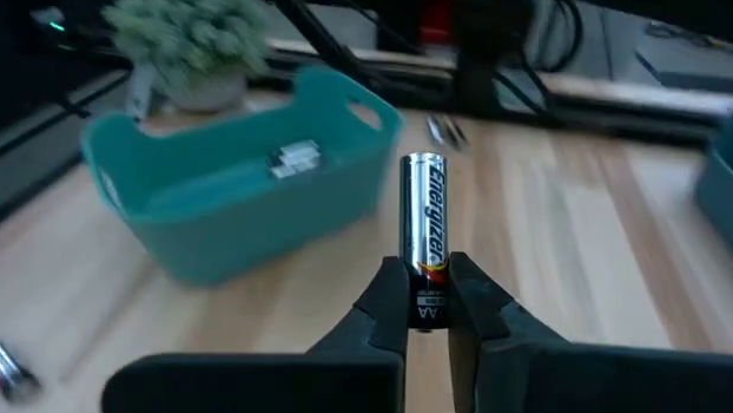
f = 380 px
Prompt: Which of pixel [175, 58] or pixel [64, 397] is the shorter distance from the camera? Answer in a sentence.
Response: In this photo, of pixel [175, 58] and pixel [64, 397], the one closer to the camera is pixel [64, 397].

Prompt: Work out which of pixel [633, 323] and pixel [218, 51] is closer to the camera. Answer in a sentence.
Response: Comparing how far pixel [633, 323] and pixel [218, 51] are from the camera, the nearer is pixel [633, 323].

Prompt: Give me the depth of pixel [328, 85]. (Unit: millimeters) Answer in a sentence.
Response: The camera is separated from pixel [328, 85] by 346mm.

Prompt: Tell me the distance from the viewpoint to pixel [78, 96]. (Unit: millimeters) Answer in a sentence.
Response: The distance from the camera to pixel [78, 96] is 473mm.

